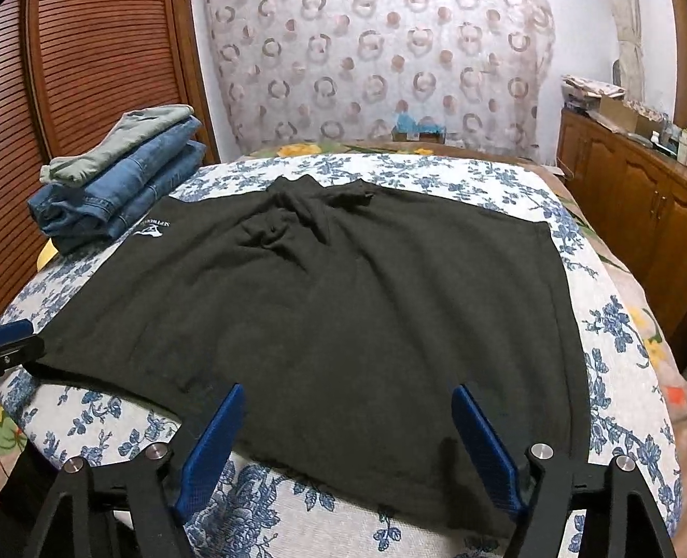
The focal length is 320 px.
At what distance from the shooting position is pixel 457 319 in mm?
148

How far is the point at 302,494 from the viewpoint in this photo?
9.5 cm

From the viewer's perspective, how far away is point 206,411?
8.2 cm

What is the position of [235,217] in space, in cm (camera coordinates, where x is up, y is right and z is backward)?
(4.8, -8.3, -24.2)

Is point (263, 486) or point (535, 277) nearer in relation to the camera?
point (263, 486)

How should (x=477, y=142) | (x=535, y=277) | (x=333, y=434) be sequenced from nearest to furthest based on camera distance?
1. (x=333, y=434)
2. (x=535, y=277)
3. (x=477, y=142)

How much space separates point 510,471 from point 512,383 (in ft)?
0.21

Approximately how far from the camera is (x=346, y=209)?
24.4cm

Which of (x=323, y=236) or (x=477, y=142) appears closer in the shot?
(x=323, y=236)

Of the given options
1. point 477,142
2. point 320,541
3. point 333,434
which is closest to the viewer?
point 320,541

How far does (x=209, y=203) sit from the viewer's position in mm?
278

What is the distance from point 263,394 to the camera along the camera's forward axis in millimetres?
128

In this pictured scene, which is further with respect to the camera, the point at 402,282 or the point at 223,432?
the point at 402,282

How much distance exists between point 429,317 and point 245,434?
97mm

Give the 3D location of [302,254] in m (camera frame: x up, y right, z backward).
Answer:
(0.015, -0.025, -0.201)

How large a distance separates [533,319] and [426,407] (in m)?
0.07

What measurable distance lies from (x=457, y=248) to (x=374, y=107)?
210.9 centimetres

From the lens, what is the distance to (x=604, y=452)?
8.6cm

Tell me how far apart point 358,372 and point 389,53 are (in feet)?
7.22

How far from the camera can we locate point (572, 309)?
145 mm

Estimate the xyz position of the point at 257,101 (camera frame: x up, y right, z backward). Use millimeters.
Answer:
(1283, -602, -2073)

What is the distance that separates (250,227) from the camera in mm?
227

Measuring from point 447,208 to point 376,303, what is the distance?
0.11 m
